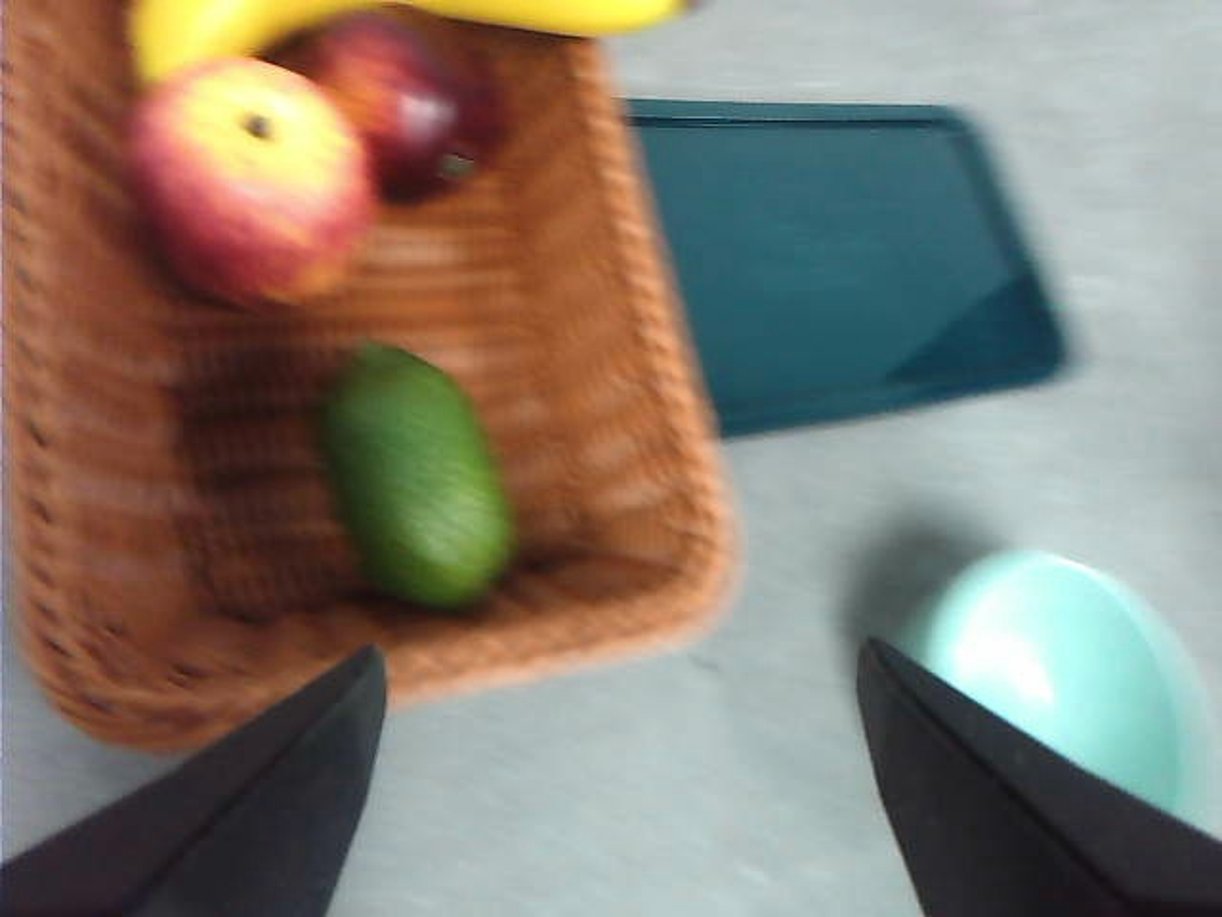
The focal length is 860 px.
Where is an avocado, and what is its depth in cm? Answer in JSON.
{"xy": [415, 476], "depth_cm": 25.5}
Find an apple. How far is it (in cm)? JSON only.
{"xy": [251, 176], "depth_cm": 24.8}
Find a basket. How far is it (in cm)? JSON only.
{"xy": [650, 365], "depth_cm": 29.8}
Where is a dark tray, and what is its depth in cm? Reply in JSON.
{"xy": [831, 251], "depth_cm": 42.0}
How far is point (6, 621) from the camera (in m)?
0.262
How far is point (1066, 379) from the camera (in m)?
0.448
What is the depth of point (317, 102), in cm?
26.5
